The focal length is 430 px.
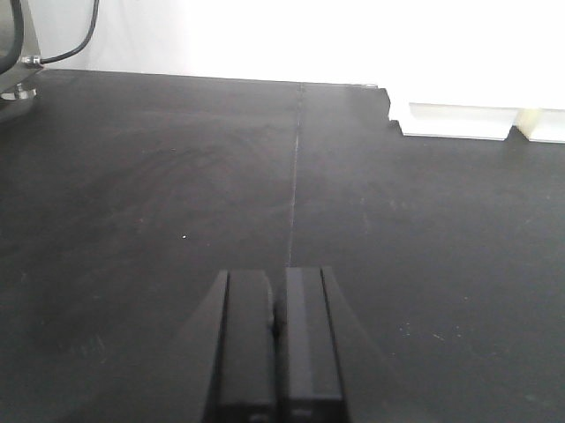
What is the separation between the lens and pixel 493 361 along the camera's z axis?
0.282 metres

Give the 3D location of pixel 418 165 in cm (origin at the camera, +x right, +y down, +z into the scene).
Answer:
(16.7, -3.3, 50.6)

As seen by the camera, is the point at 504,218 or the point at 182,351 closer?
the point at 182,351

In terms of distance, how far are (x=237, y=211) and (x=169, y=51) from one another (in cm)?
44.9

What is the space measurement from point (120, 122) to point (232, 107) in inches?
6.24

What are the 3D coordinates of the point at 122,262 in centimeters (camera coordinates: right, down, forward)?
(-12.2, 5.6, 35.3)

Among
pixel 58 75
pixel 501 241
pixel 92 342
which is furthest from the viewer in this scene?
pixel 58 75

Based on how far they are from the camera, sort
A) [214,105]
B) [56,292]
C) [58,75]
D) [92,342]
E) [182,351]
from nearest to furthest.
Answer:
[182,351] → [92,342] → [56,292] → [214,105] → [58,75]

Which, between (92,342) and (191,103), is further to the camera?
(191,103)

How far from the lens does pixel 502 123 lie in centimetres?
54.9

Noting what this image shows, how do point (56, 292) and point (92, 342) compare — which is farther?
point (56, 292)

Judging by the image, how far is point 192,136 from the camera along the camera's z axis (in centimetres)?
55.9

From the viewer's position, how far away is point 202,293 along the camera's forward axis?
32.5 cm

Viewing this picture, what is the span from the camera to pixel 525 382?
10.61 inches

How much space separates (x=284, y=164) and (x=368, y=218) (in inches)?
5.16

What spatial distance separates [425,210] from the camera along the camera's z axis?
427mm

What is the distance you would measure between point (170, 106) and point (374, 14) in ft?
1.154

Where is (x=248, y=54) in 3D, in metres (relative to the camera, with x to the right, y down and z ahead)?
(-0.043, -0.238, 0.743)

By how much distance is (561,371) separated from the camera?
0.907 ft

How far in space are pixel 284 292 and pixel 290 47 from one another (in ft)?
2.253

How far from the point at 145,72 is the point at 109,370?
613 mm

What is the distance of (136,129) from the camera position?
0.570 metres

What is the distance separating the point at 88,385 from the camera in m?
0.260
